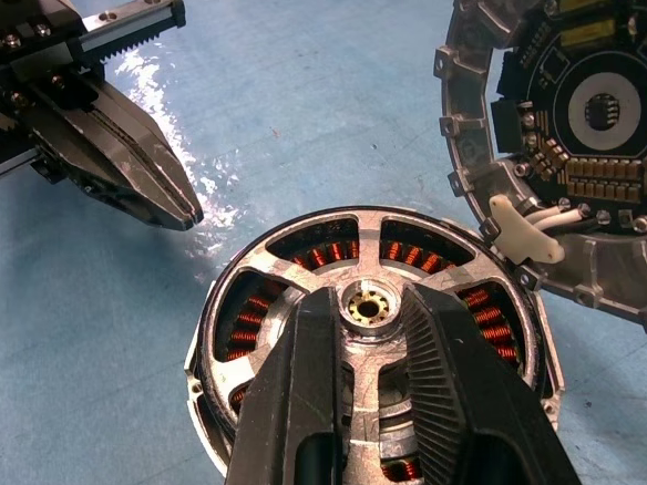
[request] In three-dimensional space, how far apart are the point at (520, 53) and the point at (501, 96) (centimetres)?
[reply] My estimate is 1.1cm.
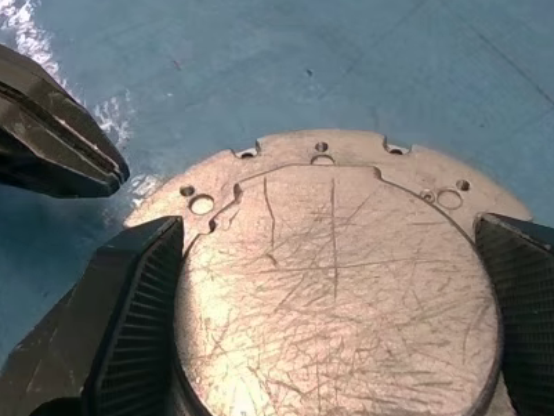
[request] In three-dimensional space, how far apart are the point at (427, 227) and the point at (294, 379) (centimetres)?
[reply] My estimate is 3.7cm.
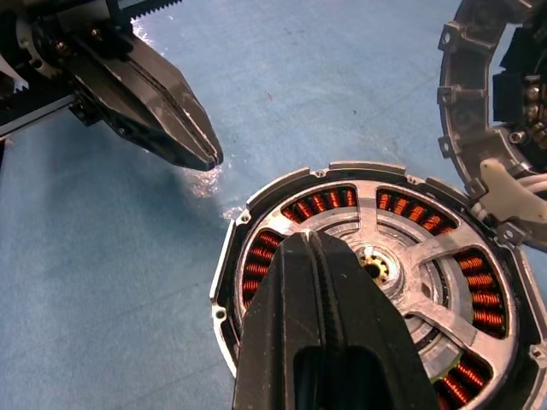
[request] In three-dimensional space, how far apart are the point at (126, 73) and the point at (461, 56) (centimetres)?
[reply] My estimate is 11.1cm.
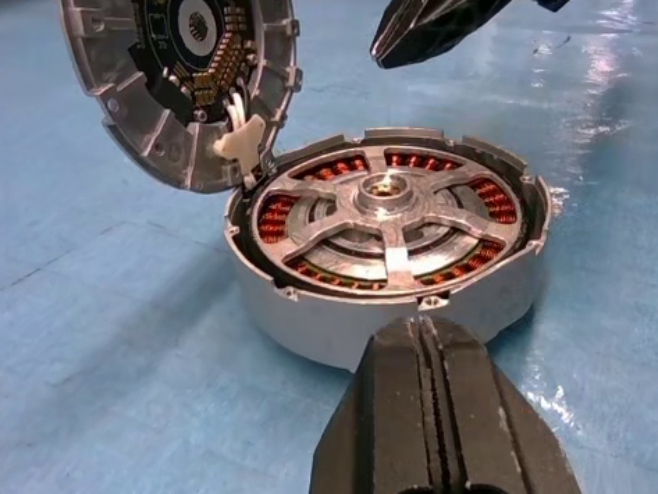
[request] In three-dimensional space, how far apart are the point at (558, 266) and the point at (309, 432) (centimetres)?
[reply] My estimate is 10.0cm.
